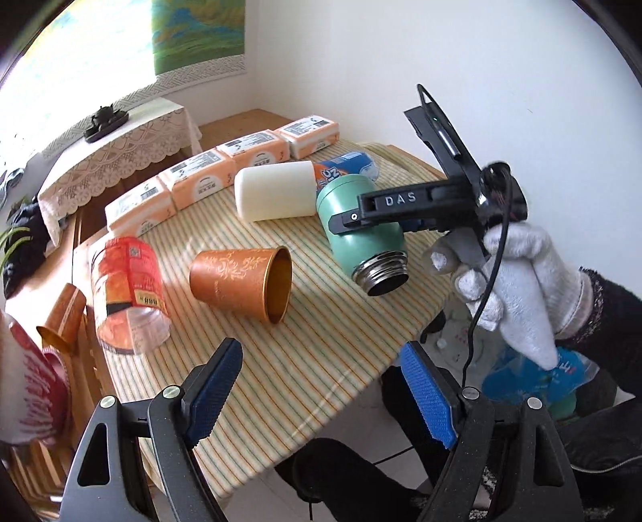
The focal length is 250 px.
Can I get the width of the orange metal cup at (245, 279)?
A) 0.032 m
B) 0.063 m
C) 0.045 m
B
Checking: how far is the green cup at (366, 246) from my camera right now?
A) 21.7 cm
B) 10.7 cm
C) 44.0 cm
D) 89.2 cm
A
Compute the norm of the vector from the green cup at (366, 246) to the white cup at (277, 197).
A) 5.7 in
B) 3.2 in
A
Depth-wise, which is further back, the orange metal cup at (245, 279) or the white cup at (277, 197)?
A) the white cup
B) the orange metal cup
A
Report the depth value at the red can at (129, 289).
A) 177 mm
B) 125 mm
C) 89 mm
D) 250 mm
A
